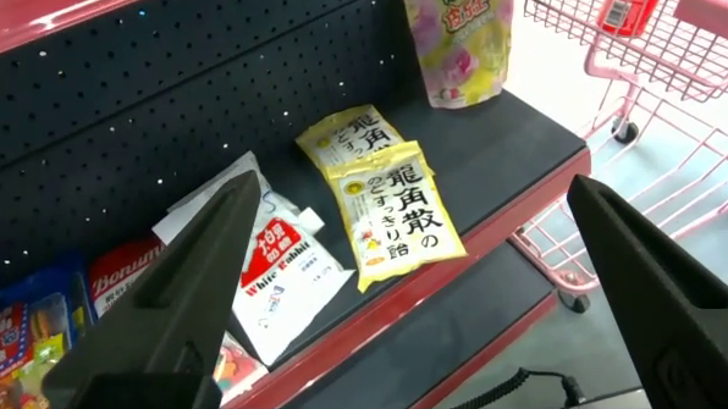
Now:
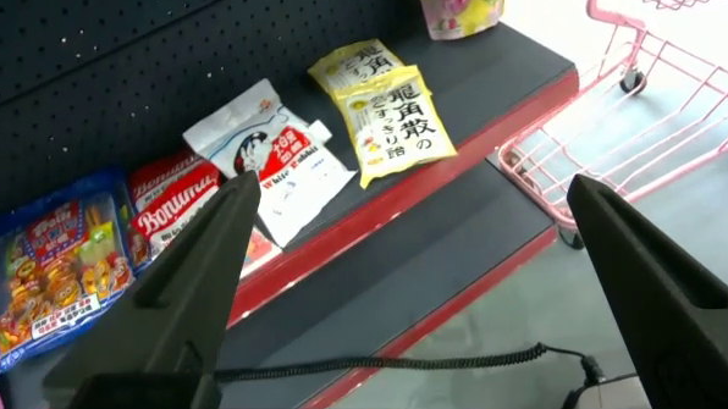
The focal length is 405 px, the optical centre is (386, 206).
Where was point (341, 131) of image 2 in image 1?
[334, 217]
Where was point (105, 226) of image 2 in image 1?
[54, 340]
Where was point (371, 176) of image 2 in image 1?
[371, 279]
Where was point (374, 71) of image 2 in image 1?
[370, 146]
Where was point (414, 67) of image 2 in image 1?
[415, 143]
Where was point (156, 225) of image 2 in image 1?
hidden
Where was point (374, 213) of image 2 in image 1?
[373, 318]
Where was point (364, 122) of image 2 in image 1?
[361, 211]
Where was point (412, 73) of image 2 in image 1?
[412, 150]
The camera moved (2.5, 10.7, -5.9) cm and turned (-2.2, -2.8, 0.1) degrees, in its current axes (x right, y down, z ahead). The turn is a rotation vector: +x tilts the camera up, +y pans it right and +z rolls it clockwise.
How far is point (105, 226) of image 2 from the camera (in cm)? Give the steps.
Match in image 1: (54, 340)
Lens distortion: small
Without the rotation = (54, 340) rotated by (2.2, 2.8, -0.1) degrees = (90, 319)
Disparity in y = 319 − 226 = 93 px
Pixels from centre = 319 − 206 = 113 px
Depth = (focal length × move down − pixels from centre × move ahead) / disparity = (405 × 10.7 − 113 × (-5.9)) / 93 = (4333.5 − (-666.7)) / 93 = 5000.2 / 93 = 53.8 cm
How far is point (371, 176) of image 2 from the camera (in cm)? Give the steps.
Match in image 1: (371, 279)
Lens distortion: small
Without the rotation = (371, 279) rotated by (2.2, 2.8, -0.1) degrees = (391, 263)
Disparity in y = 263 − 176 = 87 px
Pixels from centre = 263 − 206 = 57 px
Depth = (focal length × move down − pixels from centre × move ahead) / disparity = (405 × 10.7 − 57 × (-5.9)) / 87 = (4333.5 − (-336.3)) / 87 = 4669.8 / 87 = 53.7 cm
